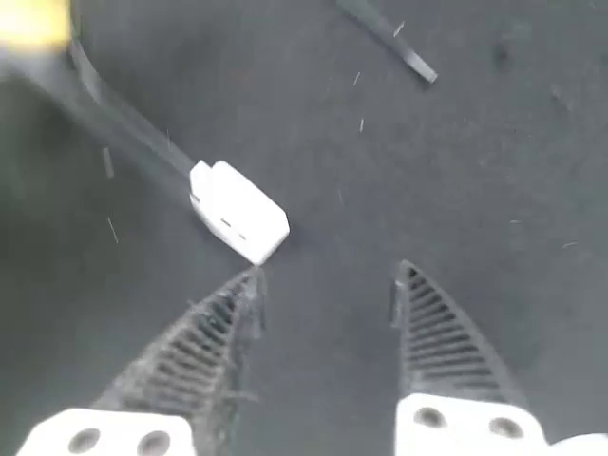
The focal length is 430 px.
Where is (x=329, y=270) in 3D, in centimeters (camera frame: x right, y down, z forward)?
(1.8, 3.0, 26.1)

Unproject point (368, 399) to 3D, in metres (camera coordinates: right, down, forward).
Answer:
(0.044, 0.112, 0.273)

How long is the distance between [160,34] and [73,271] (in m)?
0.14

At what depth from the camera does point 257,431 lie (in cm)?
25.9

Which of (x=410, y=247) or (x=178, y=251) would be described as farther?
(x=410, y=247)

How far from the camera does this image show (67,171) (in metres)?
0.23

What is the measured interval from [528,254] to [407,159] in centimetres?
10.8

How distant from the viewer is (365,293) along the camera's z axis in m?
0.27

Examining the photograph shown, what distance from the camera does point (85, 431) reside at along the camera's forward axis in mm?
72

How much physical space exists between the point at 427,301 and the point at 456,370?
0.02m

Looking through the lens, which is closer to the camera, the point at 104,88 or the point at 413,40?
the point at 104,88

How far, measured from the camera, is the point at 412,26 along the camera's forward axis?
26.1 centimetres

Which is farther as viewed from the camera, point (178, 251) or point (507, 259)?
point (507, 259)

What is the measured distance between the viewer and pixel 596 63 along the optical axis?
0.29 meters

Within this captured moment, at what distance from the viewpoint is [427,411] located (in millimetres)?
75

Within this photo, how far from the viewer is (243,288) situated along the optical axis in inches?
4.59

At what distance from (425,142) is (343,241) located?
0.264 feet
